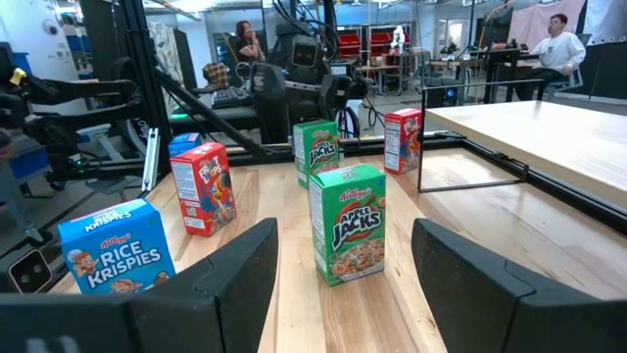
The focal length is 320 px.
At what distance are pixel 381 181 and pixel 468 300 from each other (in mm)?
260

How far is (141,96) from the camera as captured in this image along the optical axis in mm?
691

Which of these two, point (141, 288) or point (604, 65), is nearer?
point (141, 288)

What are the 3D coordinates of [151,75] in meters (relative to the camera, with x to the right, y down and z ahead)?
(-0.357, -0.221, 0.675)

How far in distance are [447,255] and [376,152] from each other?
742 millimetres

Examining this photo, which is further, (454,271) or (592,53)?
(592,53)

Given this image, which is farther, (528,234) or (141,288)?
(528,234)

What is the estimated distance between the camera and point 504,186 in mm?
573

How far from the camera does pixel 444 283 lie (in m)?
0.083

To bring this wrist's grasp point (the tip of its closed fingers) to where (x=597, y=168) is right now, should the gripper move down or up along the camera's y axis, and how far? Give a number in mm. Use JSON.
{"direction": "up", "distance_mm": 27}

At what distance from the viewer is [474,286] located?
0.070 meters

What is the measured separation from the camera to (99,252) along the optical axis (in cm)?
25.8

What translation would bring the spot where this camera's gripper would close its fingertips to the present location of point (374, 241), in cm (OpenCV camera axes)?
(5.3, 5.1, 24.6)

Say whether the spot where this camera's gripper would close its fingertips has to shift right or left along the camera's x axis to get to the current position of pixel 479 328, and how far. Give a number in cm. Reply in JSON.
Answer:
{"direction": "right", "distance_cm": 2.5}

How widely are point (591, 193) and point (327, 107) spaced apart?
0.428 m

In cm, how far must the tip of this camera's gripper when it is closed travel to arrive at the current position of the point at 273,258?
2.7

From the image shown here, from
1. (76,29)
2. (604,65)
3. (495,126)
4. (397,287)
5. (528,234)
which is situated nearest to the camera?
(397,287)

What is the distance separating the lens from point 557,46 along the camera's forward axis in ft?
10.415

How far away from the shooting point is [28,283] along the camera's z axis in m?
0.345

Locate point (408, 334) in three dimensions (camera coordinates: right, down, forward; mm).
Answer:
(81, 139, 283)

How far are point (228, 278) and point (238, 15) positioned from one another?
3.661 metres

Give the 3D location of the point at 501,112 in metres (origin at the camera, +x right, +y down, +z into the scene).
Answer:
(0.260, -0.095, 0.448)

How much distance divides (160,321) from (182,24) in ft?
13.617

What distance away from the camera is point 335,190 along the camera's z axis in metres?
0.312

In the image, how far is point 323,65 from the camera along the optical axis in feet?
1.977

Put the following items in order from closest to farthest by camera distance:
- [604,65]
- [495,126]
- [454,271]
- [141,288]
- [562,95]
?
[454,271]
[141,288]
[495,126]
[604,65]
[562,95]

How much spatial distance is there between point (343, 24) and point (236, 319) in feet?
14.823
